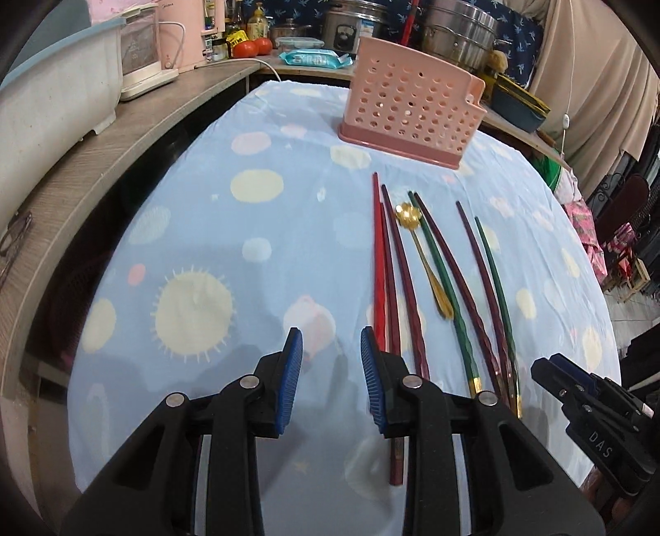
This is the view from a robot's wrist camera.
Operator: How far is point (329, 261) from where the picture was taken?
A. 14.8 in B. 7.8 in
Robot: B
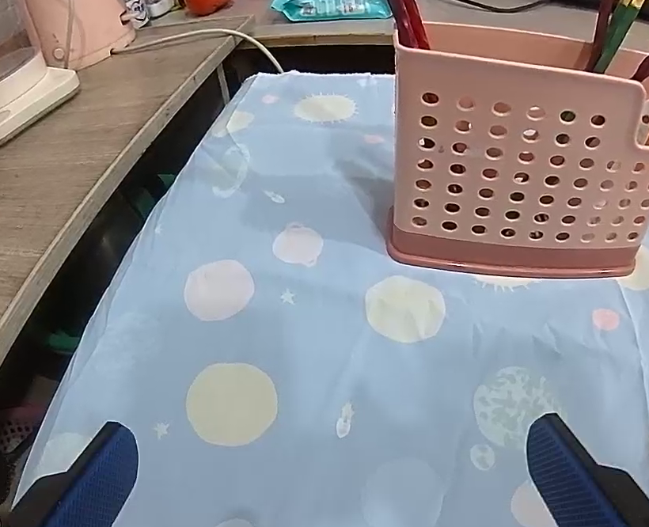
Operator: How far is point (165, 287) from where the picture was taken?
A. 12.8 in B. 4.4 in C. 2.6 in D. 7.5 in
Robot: A
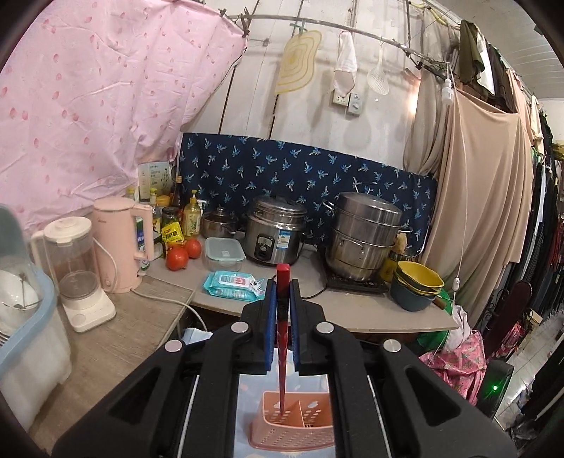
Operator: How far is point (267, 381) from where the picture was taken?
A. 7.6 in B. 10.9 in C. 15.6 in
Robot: C
